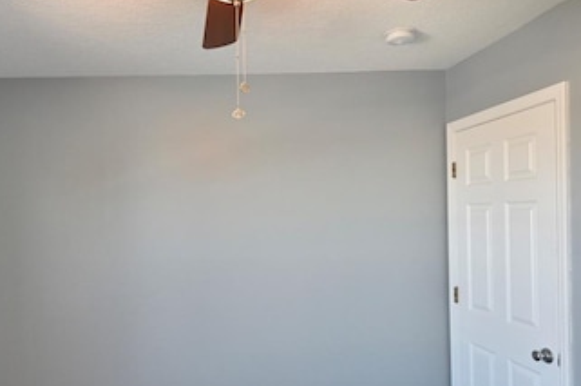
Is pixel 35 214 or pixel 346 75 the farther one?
pixel 346 75

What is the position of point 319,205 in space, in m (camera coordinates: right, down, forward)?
(0.14, 0.09, 2.90)

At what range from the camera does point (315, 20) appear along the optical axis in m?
2.14

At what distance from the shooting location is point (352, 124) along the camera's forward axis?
9.78 feet

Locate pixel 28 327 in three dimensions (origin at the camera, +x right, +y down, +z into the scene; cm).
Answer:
(-166, 85, 244)

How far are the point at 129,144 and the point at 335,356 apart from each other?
187cm

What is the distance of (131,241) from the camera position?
263 centimetres

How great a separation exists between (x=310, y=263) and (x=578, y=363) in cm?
130

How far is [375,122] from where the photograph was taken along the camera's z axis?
3.01 meters

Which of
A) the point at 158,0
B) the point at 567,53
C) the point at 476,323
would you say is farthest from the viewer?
the point at 476,323

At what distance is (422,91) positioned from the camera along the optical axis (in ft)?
10.1

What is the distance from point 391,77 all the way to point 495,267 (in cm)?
126

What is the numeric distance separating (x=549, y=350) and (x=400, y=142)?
53.2 inches

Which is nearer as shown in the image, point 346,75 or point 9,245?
point 9,245

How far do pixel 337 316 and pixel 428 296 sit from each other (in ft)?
1.86

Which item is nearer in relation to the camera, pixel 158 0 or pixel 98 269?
pixel 158 0

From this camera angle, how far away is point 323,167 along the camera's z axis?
2924mm

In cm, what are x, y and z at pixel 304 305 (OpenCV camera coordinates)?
(6, 71, 284)

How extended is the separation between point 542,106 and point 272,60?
129cm

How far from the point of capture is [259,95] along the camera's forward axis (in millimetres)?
2861

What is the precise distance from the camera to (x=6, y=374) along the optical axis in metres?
2.39

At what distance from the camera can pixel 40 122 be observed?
2.54m

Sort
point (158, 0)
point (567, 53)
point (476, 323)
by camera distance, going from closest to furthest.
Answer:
1. point (158, 0)
2. point (567, 53)
3. point (476, 323)
